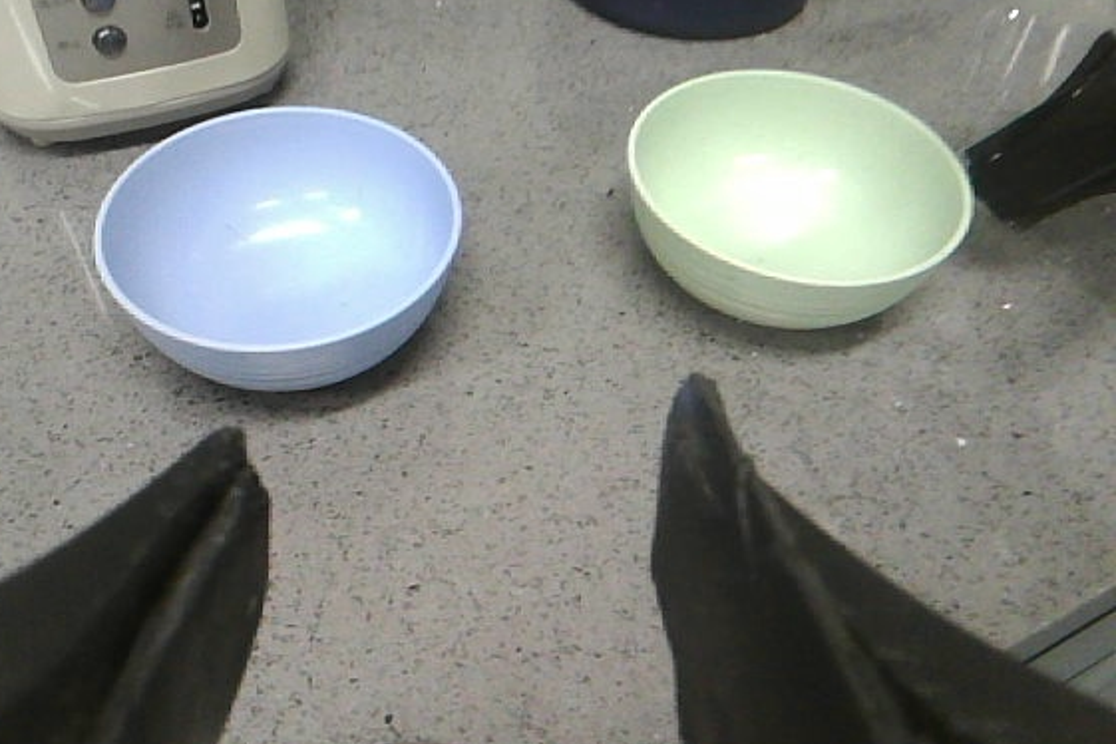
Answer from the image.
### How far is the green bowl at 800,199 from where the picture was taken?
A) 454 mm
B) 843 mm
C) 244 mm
A)

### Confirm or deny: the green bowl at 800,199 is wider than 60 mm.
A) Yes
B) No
A)

